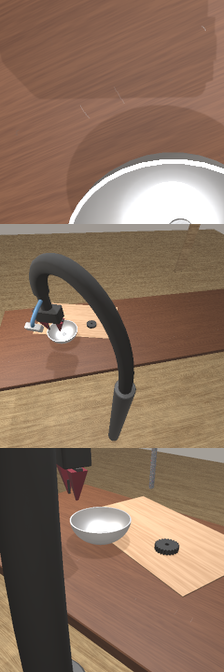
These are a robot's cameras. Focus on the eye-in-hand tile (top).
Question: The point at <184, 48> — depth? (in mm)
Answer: 226 mm

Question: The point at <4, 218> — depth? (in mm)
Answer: 297 mm

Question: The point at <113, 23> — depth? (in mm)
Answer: 228 mm

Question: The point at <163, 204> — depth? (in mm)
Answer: 260 mm

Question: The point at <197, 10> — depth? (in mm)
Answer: 216 mm

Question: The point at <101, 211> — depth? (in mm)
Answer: 254 mm

